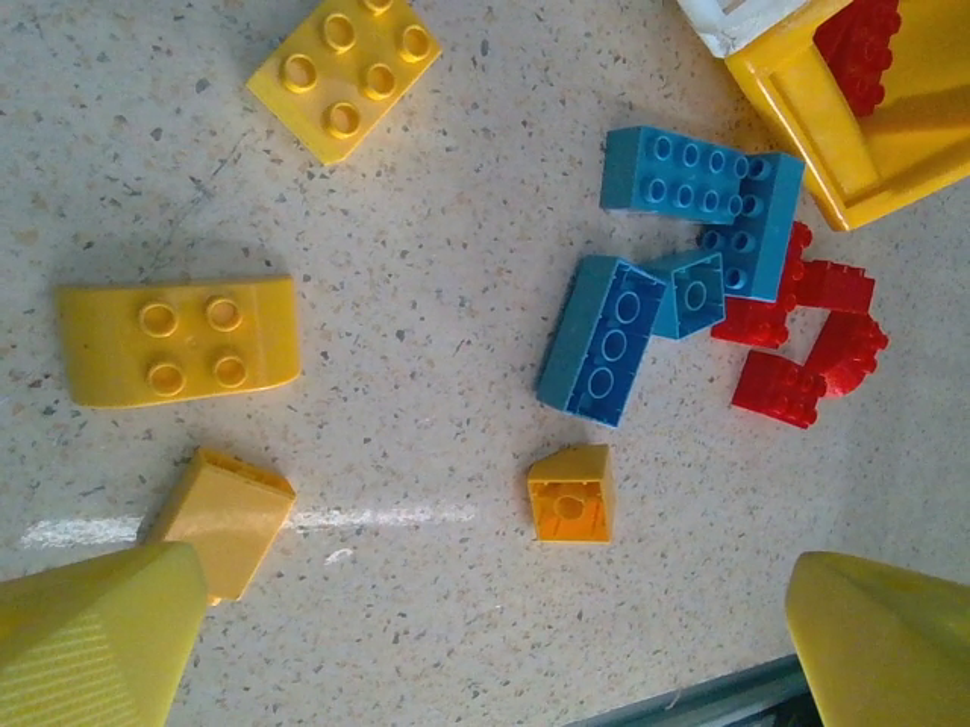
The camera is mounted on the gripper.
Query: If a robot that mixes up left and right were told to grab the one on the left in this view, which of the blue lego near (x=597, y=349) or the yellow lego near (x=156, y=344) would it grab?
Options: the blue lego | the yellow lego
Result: the blue lego
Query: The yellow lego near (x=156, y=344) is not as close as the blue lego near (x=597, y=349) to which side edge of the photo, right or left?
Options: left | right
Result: right
